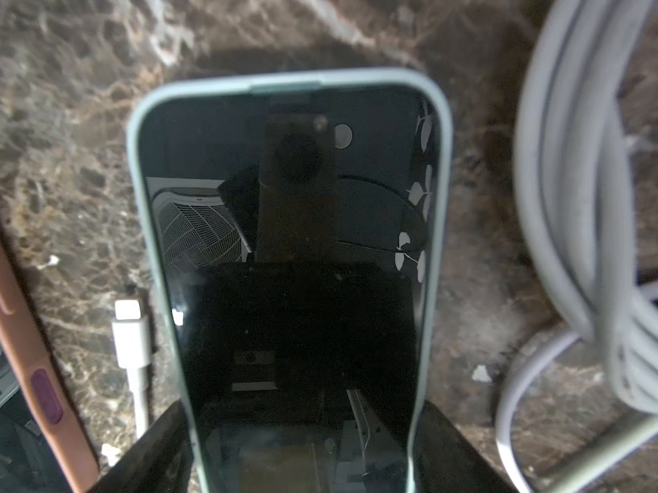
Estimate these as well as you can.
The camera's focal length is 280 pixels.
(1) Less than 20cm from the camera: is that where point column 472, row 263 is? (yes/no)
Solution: Yes
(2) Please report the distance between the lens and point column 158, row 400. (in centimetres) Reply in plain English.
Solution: The distance between the lens and point column 158, row 400 is 9.8cm.
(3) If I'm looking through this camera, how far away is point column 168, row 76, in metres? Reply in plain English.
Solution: Looking through the camera, point column 168, row 76 is about 0.070m away.
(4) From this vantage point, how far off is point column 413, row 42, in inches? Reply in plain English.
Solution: Measured from the camera, point column 413, row 42 is 2.8in away.
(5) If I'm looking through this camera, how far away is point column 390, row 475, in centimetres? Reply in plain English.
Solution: The camera is separated from point column 390, row 475 by 9.0cm.
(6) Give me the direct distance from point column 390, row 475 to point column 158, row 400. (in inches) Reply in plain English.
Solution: The real-world distance between point column 390, row 475 and point column 158, row 400 is approximately 3.4in.
